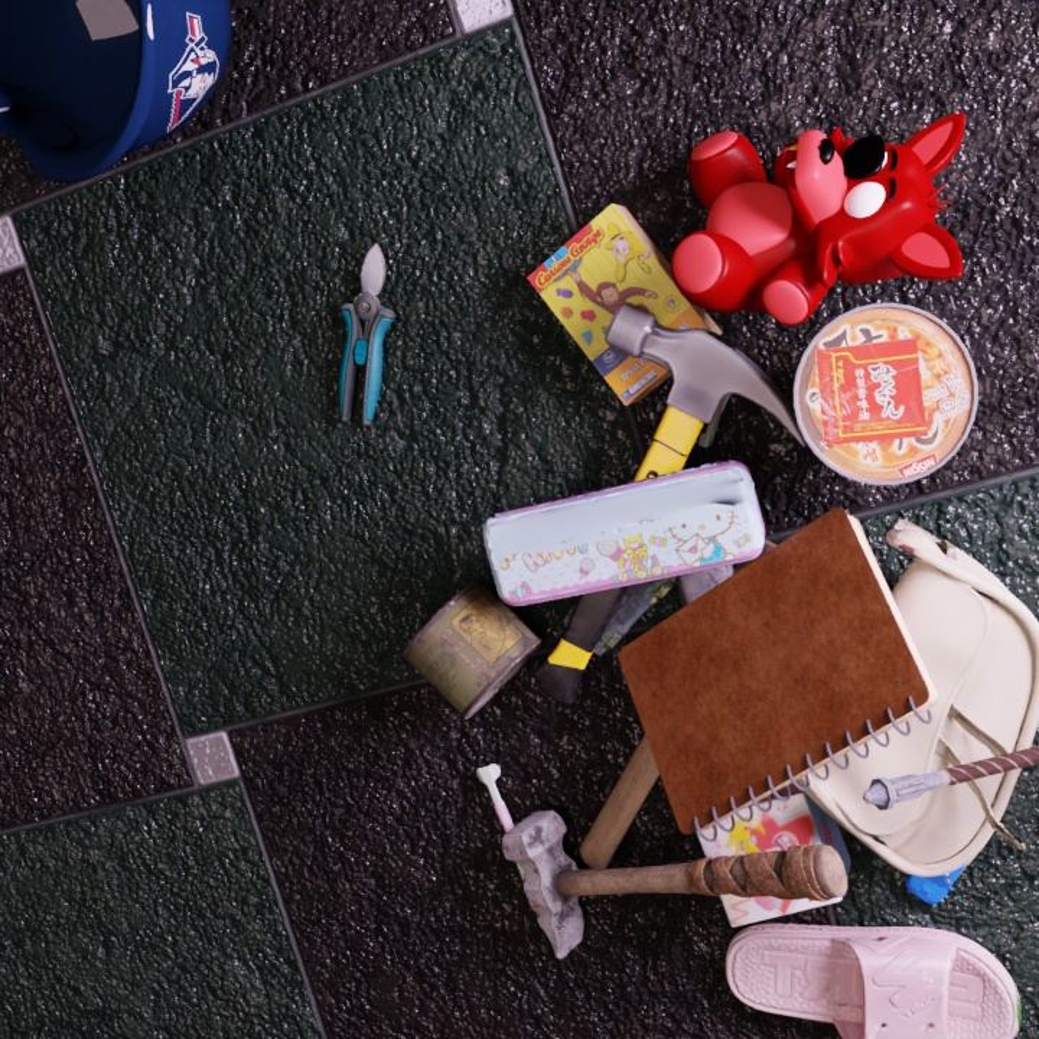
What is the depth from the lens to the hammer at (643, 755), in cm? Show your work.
Opposite edges: (709, 568), (599, 868)
Actual size parallel to the image plane ≈ 25.9 cm
Apparent size = √((709 - 599)² + (868 - 568)²) = 320 px
Focal length ≈ 1320 px
Depth = focal length · actual size / apparent size = 1320 · 25.9 / 320 = 106.8 cm
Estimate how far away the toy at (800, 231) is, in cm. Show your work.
Opposite edges: (672, 266), (958, 244)
Actual size parallel to the image plane ≈ 20.3 cm
Apparent size = √((958 - 672)² + (266 - 244)²) = 287 px
Depth = focal length · actual size / apparent size = 1320 · 20.3 / 287 = 93.4 cm
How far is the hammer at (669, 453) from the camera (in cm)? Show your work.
Opposite edges: (644, 308), (563, 703)
Actual size parallel to the image plane ≈ 31.4 cm
Apparent size = √((644 - 563)² + (703 - 308)²) = 403 px
Depth = focal length · actual size / apparent size = 1320 · 31.4 / 403 = 102.8 cm
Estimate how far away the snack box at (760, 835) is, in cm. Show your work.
Opposite edges: (721, 899), (845, 852)
Actual size parallel to the image plane ≈ 10.6 cm
Apparent size = √((845 - 721)² + (899 - 852)²) = 133 px
Depth = focal length · actual size / apparent size = 1320 · 10.6 / 133 = 105.2 cm
